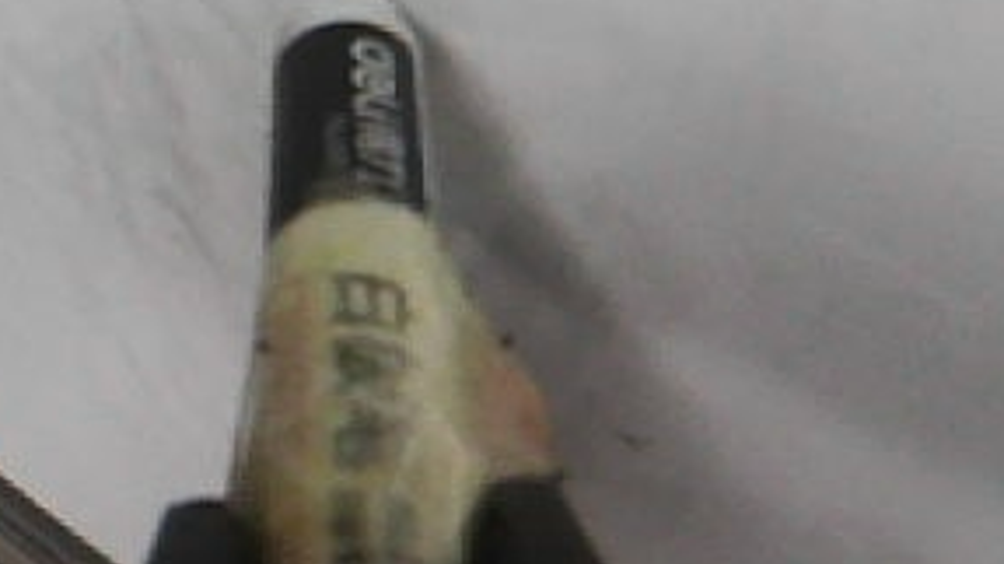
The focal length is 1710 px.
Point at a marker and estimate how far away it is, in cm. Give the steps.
Pixel: (390, 401)
Endpoints: (238, 456), (489, 481)
Span in pixels = sqrt((489 - 238)**2 + (481 - 456)**2) = 252 px
Real span ~ 1.7 cm
Distance from the camera = focal length * real span / span in pixels = 1710 * 1.7 / 252 = 11.5 cm
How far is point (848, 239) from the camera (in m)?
0.160
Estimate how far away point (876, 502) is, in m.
0.167
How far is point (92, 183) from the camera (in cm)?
21.9
